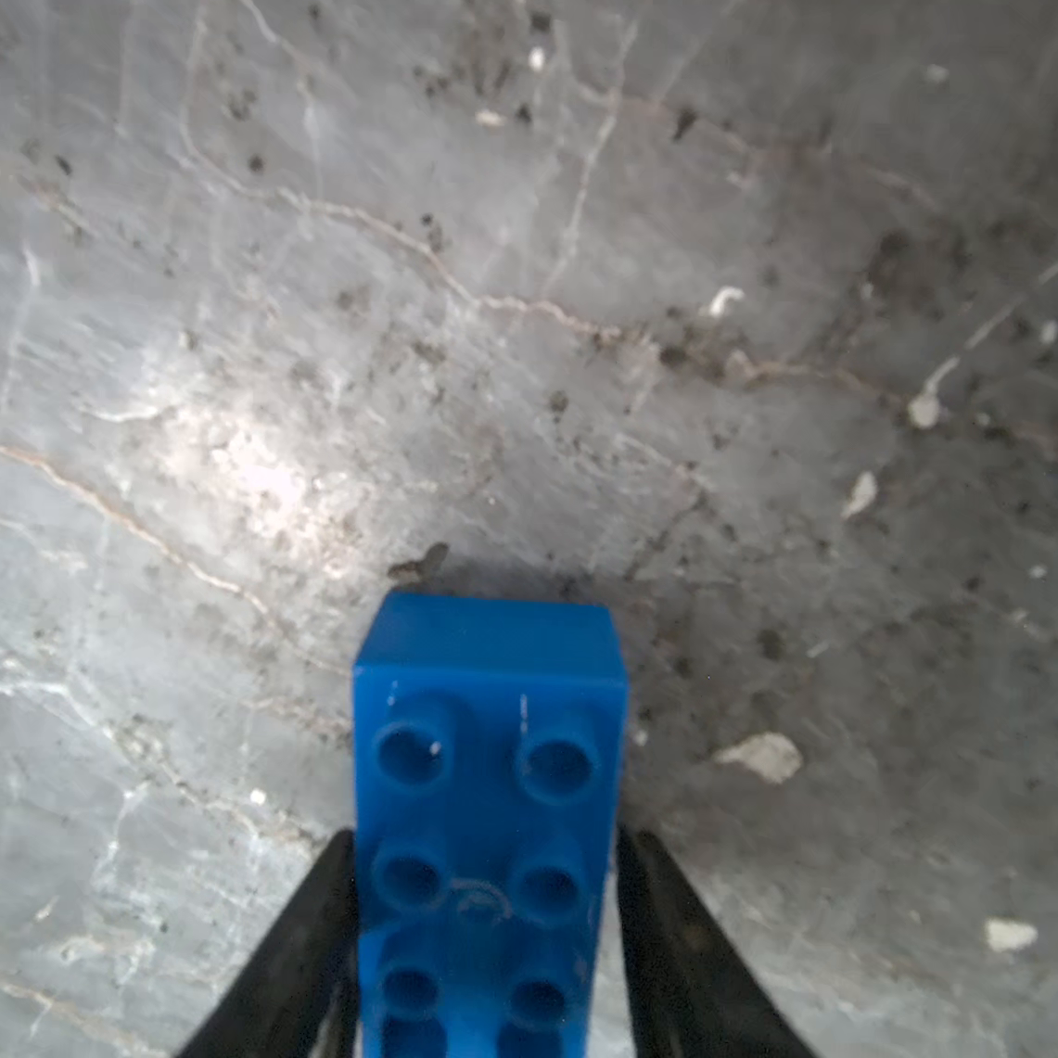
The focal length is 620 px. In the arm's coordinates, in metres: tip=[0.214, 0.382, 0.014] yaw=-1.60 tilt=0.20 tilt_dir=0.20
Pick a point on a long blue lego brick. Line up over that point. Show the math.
Long blue lego brick: at (482, 715)
Where the gripper would land: (506, 858)
Gap right in the picture ~ -0.002 m
Gap up in the picture ~ 0.032 m
Picture right, in the arm's axes = (cos(yaw), sin(yaw)) = (cos(-1.60), sin(-1.60)) = (-0.029, -1.000)
Picture up, in the arm's axes = (-sin(yaw), cos(yaw)) = (1.000, -0.029)
Move = gap right * picture right + gap up * picture up = -0.002 * (-0.029, -1.000) + 0.032 * (1.000, -0.029) = (0.032, 0.001) m
Goal = tip + move = (0.214, 0.382) + (0.032, 0.001) = (0.246, 0.383) m
Length of the move = sqrt(0.032**2 + 0.001**2) = 0.032 m
Lined up before moving (within 0.02 m)? 0.032 >= 0.02, so no
